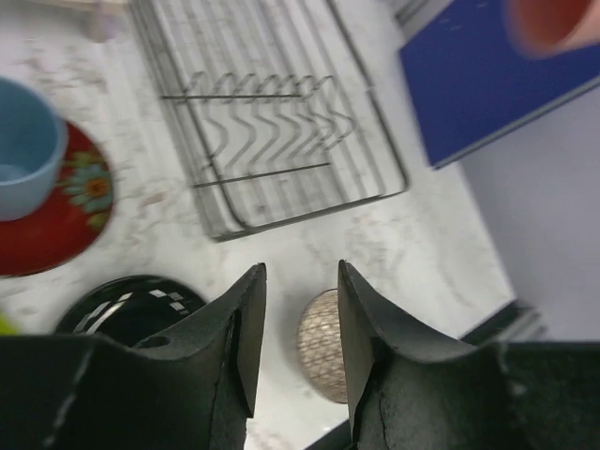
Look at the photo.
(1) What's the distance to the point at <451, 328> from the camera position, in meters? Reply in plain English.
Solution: Relative to the camera, the point at <451, 328> sits at a depth of 0.586 meters.
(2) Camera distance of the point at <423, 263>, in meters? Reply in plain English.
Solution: The point at <423, 263> appears at a camera distance of 0.599 meters.
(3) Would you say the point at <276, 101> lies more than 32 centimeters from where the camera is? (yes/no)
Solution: Yes
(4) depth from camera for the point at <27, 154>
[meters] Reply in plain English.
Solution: The camera sees the point at <27, 154> at a depth of 0.297 meters.
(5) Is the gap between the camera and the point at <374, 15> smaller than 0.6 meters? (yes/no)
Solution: No
